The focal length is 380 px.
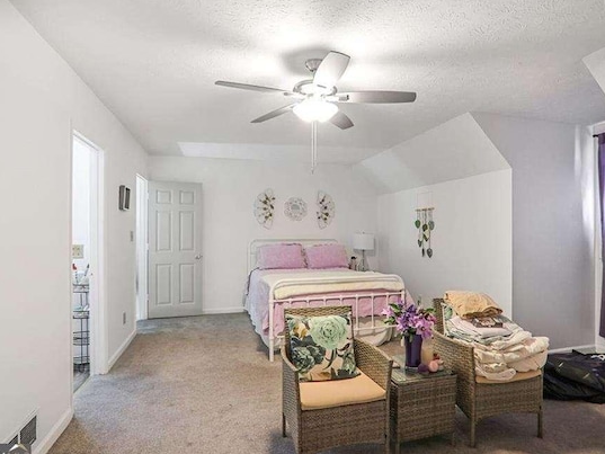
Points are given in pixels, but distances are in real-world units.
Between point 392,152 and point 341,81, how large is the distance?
8.01 feet

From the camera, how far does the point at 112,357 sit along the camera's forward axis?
3.62m

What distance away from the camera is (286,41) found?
2184 mm

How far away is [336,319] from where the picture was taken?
238 centimetres

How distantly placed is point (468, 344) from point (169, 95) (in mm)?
2872

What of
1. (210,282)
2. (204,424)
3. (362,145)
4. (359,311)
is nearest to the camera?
(204,424)

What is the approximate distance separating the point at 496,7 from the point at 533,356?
1985 mm

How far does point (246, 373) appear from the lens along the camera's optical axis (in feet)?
11.3

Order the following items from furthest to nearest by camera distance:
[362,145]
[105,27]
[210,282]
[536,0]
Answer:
[210,282] → [362,145] → [105,27] → [536,0]

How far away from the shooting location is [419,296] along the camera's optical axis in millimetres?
5138

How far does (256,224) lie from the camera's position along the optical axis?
605 cm

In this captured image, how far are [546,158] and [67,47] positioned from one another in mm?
4073

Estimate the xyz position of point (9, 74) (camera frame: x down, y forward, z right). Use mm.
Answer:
(-718, 1878, -1380)

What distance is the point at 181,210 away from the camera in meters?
5.67

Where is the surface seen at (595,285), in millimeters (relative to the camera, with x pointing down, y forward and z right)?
(602, 3807, 3012)

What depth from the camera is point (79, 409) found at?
277cm

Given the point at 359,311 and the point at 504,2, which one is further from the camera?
the point at 359,311

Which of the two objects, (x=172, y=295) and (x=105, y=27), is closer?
(x=105, y=27)

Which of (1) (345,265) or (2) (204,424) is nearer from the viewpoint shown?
(2) (204,424)

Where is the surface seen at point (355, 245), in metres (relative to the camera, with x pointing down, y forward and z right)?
(0.29, 6.07, 0.85)

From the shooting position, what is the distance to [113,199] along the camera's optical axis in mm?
3586

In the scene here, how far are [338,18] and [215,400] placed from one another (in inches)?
105

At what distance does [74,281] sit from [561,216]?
4.72 meters
